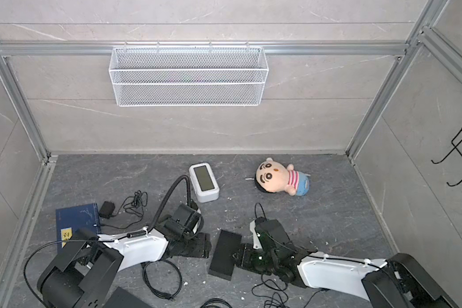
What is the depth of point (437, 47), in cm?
84.1
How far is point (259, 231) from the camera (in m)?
0.76
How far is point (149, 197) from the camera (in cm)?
110.2
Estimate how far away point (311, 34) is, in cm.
92.6
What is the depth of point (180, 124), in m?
1.17
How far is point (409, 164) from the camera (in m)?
0.98
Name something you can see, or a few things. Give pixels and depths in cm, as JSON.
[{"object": "cartoon boy plush doll", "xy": [271, 176], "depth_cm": 105.7}, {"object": "white wire mesh basket", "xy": [135, 80], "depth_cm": 90.4}, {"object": "black adapter with thin cord", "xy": [135, 205], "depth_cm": 107.3}, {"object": "coiled thick black cable", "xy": [215, 302], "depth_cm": 87.2}]
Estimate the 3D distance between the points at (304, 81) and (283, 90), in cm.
7.0
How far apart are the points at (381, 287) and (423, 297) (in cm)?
8.2
